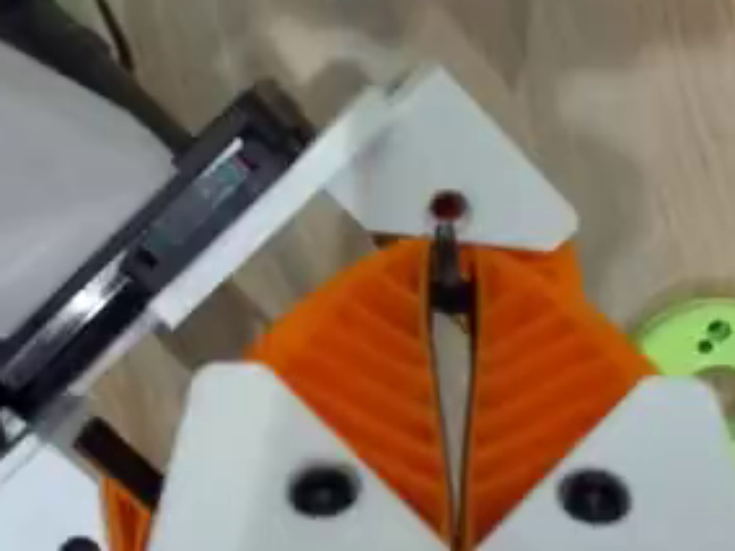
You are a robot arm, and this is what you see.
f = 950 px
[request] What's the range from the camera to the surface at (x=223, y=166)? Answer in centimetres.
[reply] 21.1
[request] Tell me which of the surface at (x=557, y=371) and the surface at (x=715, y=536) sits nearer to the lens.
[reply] surface at (x=715, y=536)
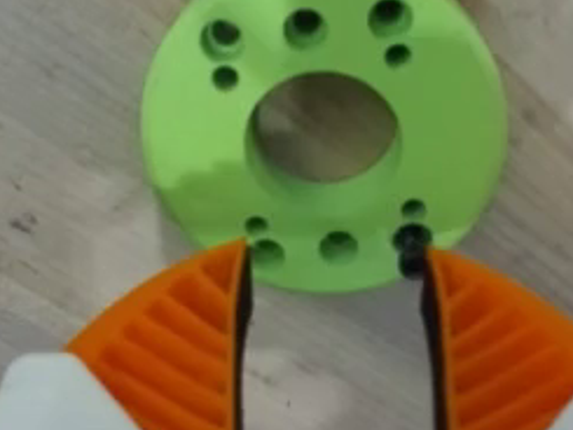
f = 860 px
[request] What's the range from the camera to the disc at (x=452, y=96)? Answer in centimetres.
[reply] 19.8
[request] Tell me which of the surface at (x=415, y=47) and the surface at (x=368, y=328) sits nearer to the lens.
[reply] surface at (x=415, y=47)
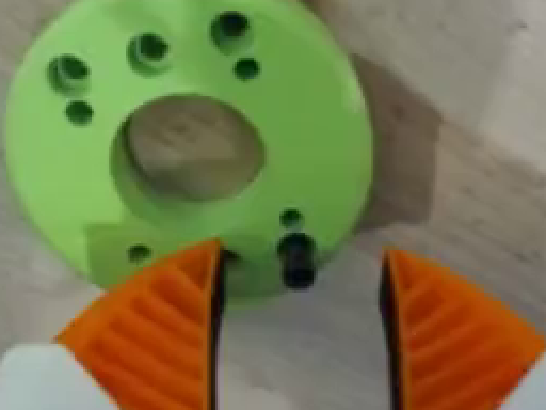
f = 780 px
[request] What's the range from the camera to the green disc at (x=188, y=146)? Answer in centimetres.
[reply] 20.5
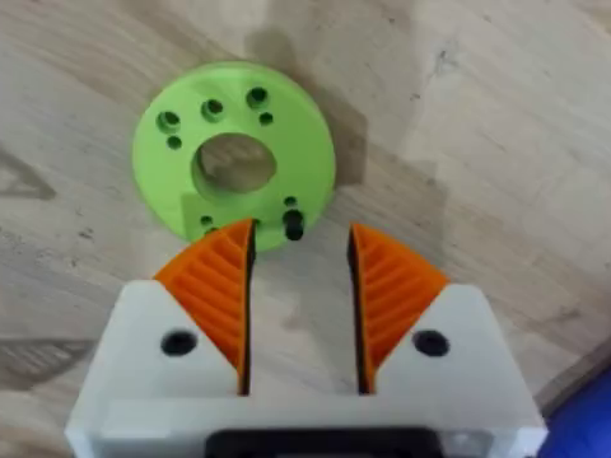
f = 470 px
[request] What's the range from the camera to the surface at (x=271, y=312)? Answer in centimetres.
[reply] 26.9
